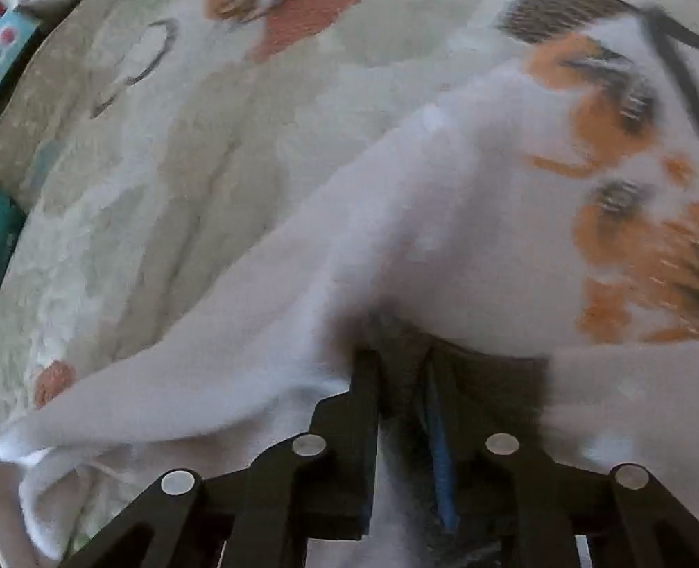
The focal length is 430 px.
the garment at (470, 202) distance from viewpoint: 5.2 in
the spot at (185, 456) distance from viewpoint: 6.0 in
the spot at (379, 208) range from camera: 5.4 in
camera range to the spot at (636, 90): 4.7 in
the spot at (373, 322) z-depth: 5.1 in
